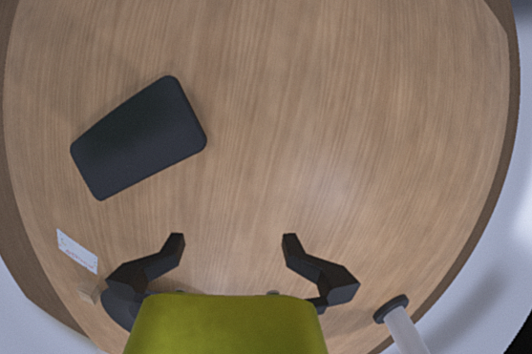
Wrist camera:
required lateral move for the cube = left
pre-approach gripper alignment for the phone = left: 9.0 centimetres, up: 4.8 centimetres
the card left-right offset from the gripper axis = left: 25.5 centimetres
